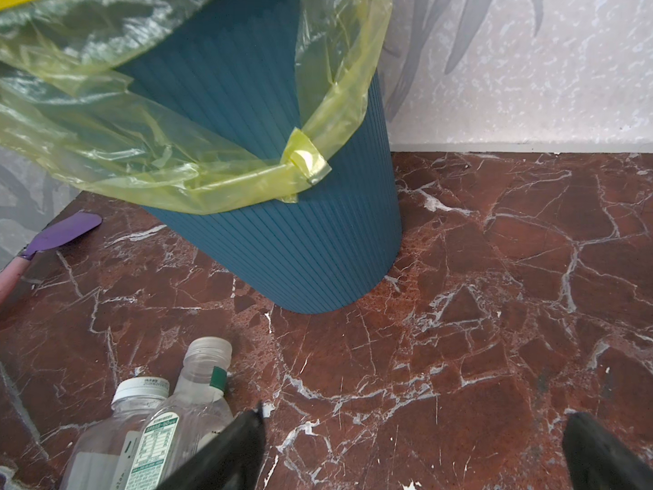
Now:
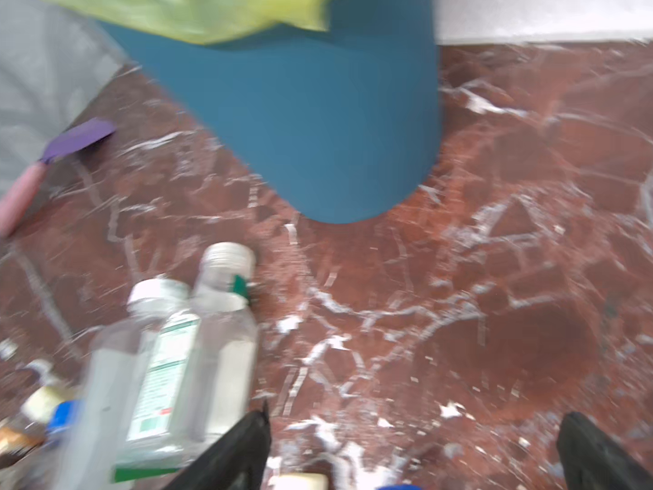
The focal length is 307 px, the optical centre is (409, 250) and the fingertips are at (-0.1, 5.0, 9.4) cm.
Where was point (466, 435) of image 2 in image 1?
out of view
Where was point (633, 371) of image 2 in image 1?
[561, 441]
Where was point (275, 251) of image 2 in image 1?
[253, 340]
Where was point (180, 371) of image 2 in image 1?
[161, 470]
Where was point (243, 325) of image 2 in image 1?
[221, 417]
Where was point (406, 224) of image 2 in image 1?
[372, 311]
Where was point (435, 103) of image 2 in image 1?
[395, 206]
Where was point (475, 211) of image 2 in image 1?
[432, 299]
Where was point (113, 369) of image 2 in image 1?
[93, 472]
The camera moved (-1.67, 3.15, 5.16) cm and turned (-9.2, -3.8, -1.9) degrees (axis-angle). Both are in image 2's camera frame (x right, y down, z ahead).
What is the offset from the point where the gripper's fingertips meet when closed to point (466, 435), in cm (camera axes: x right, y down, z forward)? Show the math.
Match in image 1: out of view, so can't triangulate
Depth: about 21.4 cm
Right of the camera: about 4.0 cm
Down from the camera: about 12.1 cm
From the fingertips = (right, down, depth) - fingertips = (4.0, 12.1, 21.4) - (-0.1, 5.0, 9.4) = (4.1, 7.1, 12.0) cm
Would the fingertips close on that exact spot? no
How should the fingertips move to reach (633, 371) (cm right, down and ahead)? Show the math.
Match in image 1: (561, 441)
Lens distortion: small
Without the rotation = (561, 441) rotated by (9.2, 3.8, 1.9) degrees = (568, 388)
Disparity in x = 568 - 633 = -65 px
Pixels from centre = 568 - 409 = 159 px
Depth = (focal length * move right - pixels from centre * move ahead) / disparity = (307 * (-1.67) - 159 * 5.16) / (-65) = (-512.69 - 820.44) / (-65) = -1333.13 / (-65) = 20.5 cm
Right of the camera: about 15.0 cm
Down from the camera: about 7.6 cm
From the fingertips = (right, down, depth) - fingertips = (15.0, 7.6, 20.5) - (-0.1, 5.0, 9.4) = (15.1, 2.6, 11.1) cm
Would the fingertips close on that exact spot? no
